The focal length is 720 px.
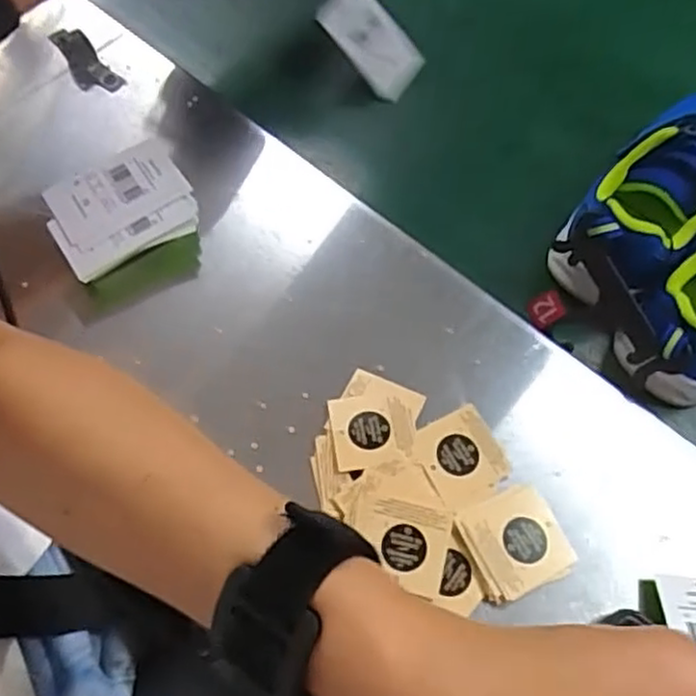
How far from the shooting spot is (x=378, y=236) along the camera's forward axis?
47.2cm

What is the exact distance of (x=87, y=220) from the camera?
0.439 meters

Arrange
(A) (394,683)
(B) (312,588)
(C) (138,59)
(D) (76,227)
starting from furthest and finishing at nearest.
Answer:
(C) (138,59)
(D) (76,227)
(B) (312,588)
(A) (394,683)

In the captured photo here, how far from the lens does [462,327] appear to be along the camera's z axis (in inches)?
17.36

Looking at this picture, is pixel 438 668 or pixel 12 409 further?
pixel 12 409

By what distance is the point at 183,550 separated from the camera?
0.239m

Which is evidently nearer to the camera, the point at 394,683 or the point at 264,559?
the point at 394,683

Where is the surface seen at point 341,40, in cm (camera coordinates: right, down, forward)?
(-0.5, -23.2, 53.7)

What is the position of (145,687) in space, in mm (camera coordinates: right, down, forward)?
(-127, 213, 453)

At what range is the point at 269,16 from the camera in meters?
0.543

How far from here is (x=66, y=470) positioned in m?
0.257

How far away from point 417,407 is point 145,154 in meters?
0.238

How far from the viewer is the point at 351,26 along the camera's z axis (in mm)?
532

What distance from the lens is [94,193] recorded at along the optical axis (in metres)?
0.445

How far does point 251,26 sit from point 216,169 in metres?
0.126

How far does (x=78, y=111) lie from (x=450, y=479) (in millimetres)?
375

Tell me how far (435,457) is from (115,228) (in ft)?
0.775

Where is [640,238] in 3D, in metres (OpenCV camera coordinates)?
(0.170, -0.064, 0.420)

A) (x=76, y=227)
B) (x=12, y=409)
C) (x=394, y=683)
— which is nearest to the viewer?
(x=394, y=683)

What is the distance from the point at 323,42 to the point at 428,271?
21.7 centimetres

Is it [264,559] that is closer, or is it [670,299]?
[264,559]

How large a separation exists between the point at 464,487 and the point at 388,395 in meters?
0.067

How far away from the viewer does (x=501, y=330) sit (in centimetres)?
43.8
